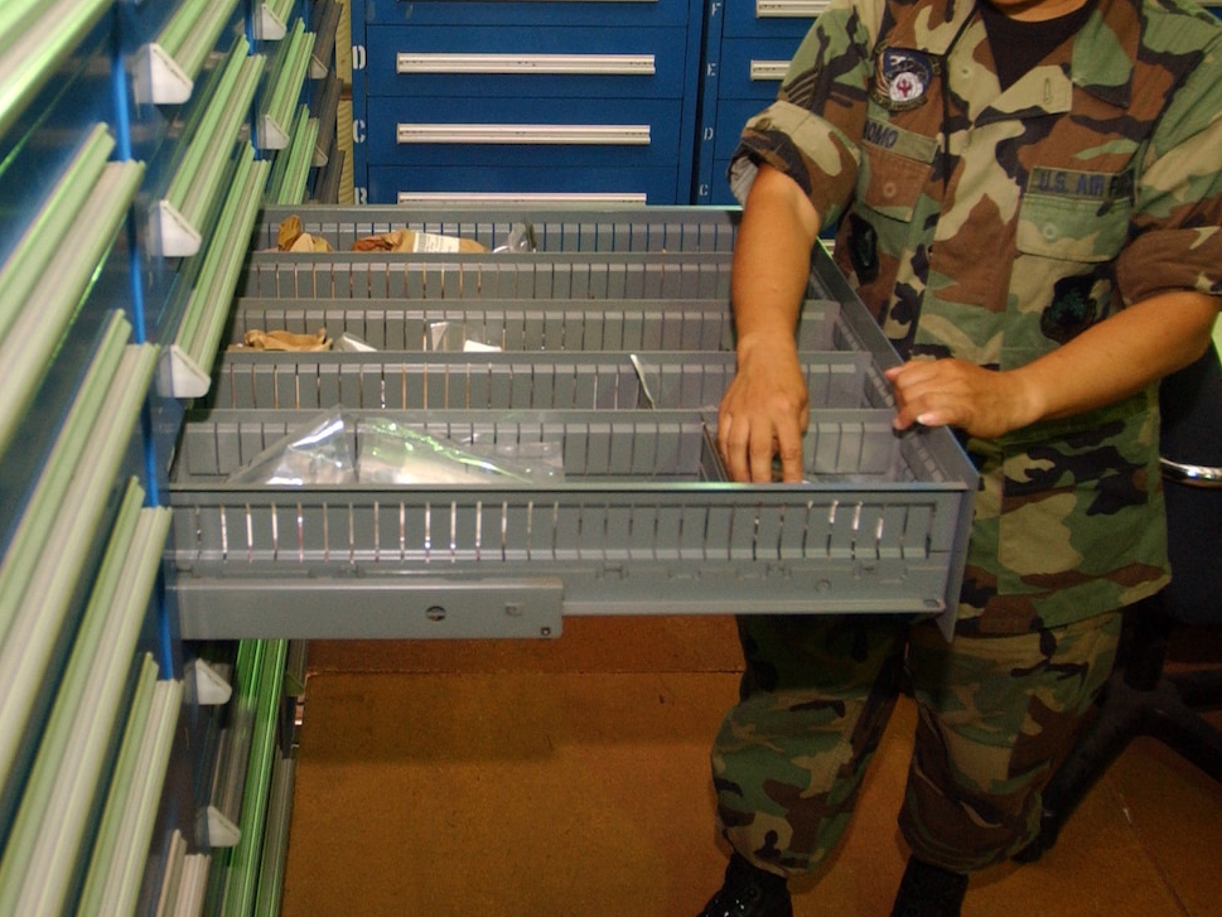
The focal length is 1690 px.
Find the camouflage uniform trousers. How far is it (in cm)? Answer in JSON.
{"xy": [850, 715], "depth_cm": 212.6}
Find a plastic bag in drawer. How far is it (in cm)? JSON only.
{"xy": [394, 458], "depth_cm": 159.1}
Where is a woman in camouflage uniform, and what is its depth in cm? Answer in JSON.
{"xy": [1004, 332], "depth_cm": 193.8}
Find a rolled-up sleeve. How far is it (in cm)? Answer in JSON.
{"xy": [1201, 188], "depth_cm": 181.6}
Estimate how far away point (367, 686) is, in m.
2.950
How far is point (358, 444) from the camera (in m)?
1.605
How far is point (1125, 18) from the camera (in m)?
1.851
